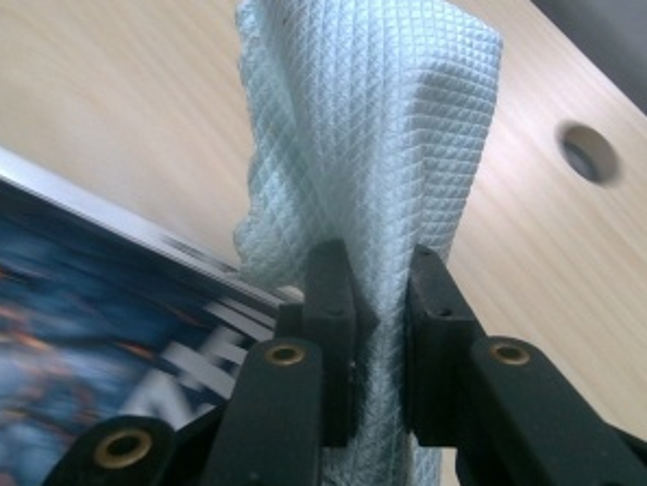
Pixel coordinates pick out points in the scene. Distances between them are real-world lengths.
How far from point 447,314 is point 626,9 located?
169.0 cm

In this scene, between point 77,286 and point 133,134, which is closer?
point 77,286

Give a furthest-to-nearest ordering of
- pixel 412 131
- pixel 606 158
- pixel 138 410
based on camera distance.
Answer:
pixel 606 158
pixel 138 410
pixel 412 131

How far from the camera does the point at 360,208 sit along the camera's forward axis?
8.4 centimetres

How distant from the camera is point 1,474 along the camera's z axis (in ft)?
0.472

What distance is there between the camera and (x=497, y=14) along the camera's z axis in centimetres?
34.8

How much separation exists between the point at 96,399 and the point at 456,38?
0.506 feet

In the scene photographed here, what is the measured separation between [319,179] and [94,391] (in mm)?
122

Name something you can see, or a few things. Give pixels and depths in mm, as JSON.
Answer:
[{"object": "cloth", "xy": [375, 127], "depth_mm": 82}, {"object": "magazine", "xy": [5, 301], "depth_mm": 163}]

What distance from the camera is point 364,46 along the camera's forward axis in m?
0.082

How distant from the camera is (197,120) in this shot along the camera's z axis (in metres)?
0.232

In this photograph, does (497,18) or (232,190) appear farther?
(497,18)

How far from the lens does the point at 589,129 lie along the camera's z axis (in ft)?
1.072

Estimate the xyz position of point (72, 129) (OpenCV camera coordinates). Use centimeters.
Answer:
(-11.1, -5.0, 20.9)

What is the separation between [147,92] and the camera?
0.753 feet

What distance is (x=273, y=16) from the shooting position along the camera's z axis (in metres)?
0.087

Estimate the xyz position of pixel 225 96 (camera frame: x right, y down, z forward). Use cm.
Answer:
(-5.0, -7.5, 24.3)

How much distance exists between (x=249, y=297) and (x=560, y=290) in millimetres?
176
